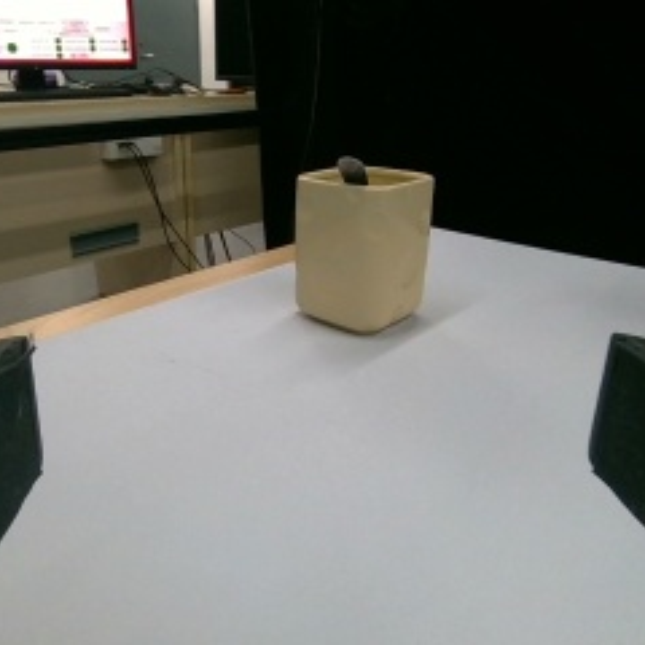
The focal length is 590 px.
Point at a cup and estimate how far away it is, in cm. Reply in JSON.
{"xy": [364, 248], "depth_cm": 40.0}
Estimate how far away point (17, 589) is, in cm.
22.4
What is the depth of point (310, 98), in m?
1.469
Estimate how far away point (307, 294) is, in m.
0.447
